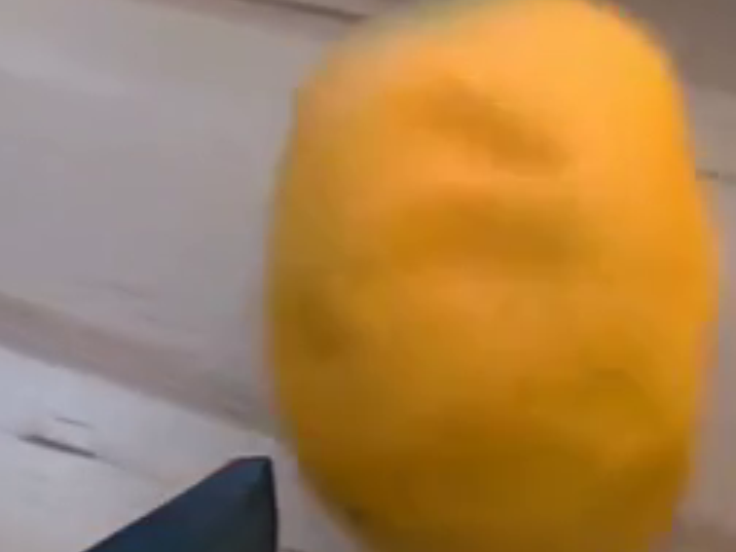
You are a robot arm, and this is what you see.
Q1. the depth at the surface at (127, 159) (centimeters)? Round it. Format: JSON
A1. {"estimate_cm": 16}

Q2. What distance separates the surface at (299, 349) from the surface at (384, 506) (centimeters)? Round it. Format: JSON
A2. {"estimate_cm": 2}

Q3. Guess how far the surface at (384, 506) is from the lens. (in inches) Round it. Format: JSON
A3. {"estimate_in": 4}

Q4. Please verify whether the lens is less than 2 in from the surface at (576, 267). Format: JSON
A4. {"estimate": false}

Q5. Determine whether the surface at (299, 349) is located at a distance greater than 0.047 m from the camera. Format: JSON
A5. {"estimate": true}

